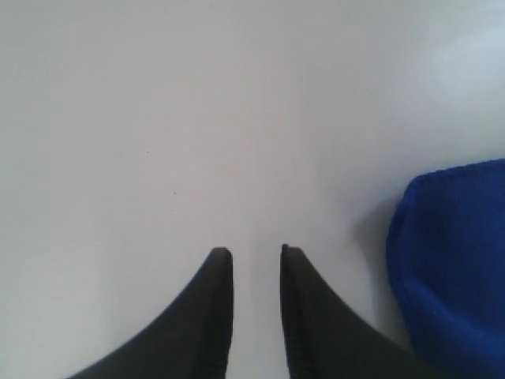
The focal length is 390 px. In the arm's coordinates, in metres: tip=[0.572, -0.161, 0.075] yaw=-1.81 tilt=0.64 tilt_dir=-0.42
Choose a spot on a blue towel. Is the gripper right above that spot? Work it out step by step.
Blue towel: pixel (446, 238)
Where the gripper would land: (238, 276)
Offset right in the image ≈ 0.095 m
Offset up in the image ≈ 0.017 m
Image right, in the arm's axes = (cos(yaw), sin(yaw)) = (cos(-1.81), sin(-1.81)) = (-0.237, -0.972)
Image up, in the arm's axes = (-sin(yaw), cos(yaw)) = (0.972, -0.237)
Move = offset right × image right + offset up × image up = 0.095 × (-0.237, -0.972) + 0.017 × (0.972, -0.237) = (-0.006, -0.096) m
Goal = tip + move = (0.572, -0.161) + (-0.006, -0.096) = (0.566, -0.257) m
Length of the move = √((-0.006)² + (-0.096)²) = 0.096 m
Lined up (within 0.02 m)? 0.096 ≥ 0.02, so no
